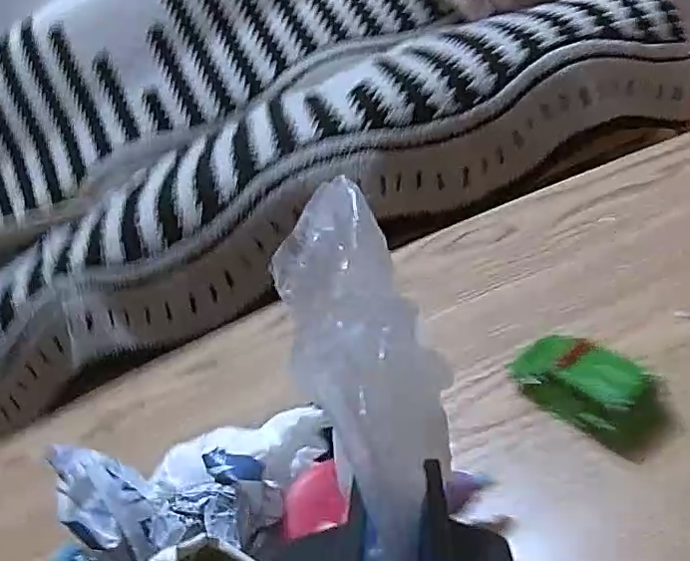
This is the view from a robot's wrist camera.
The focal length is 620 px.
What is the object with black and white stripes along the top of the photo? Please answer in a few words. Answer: A striped fabric or blanket
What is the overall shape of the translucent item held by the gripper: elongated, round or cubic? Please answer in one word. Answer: Elongated
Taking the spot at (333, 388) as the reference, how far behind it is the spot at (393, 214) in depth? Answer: 712 mm
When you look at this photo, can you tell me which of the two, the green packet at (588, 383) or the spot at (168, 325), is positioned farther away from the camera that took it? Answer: The spot at (168, 325)
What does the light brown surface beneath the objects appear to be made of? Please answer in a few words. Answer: Wood or wood-look material
